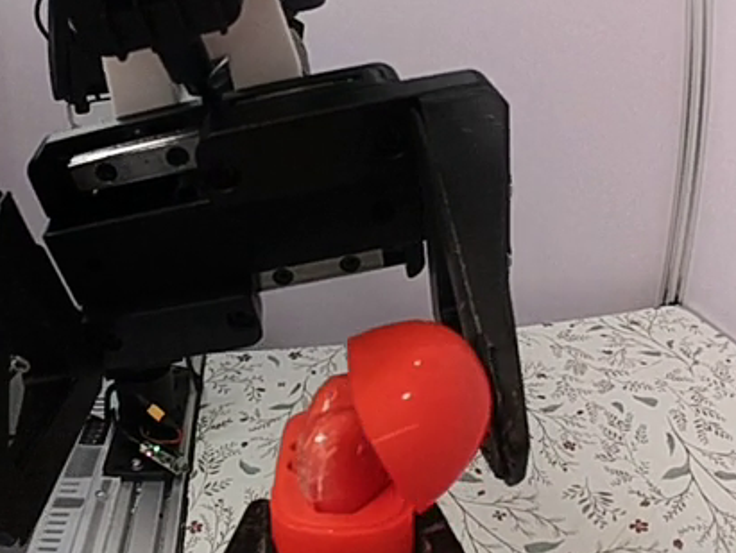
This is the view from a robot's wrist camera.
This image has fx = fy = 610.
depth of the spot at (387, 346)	9.0cm
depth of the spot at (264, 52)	14.2cm
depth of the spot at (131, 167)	14.5cm
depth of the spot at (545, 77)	77.3cm
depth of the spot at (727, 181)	77.5cm
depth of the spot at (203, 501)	50.9cm
